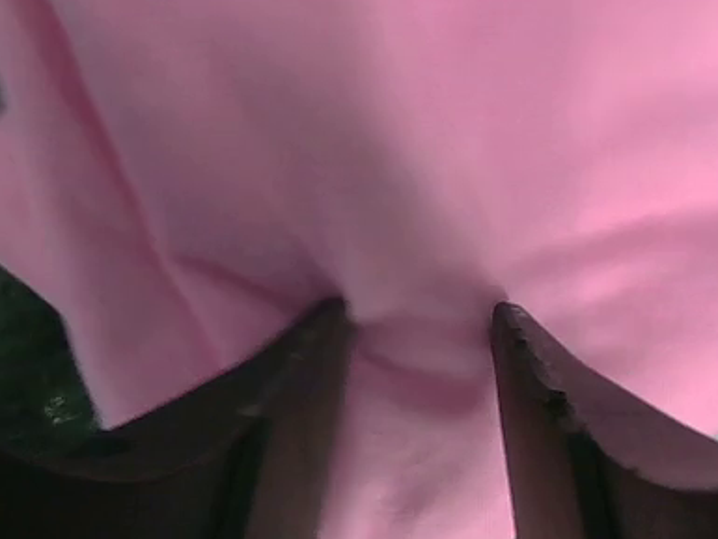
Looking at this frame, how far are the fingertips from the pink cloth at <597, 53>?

6.6 centimeters.

